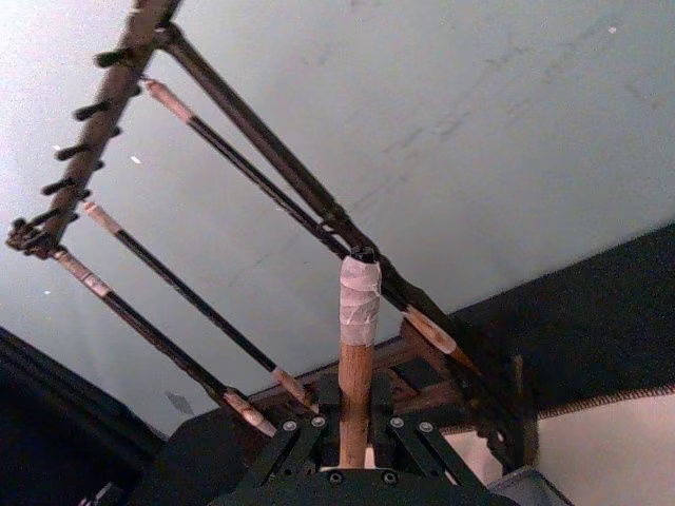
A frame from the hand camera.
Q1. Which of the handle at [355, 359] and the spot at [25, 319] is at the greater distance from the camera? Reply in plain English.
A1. The spot at [25, 319] is the more distant one.

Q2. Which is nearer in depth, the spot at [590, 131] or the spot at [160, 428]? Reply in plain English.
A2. The spot at [590, 131].

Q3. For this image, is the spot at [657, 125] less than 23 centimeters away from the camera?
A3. No

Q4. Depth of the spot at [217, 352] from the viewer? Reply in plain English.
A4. Around 67.6 centimeters.

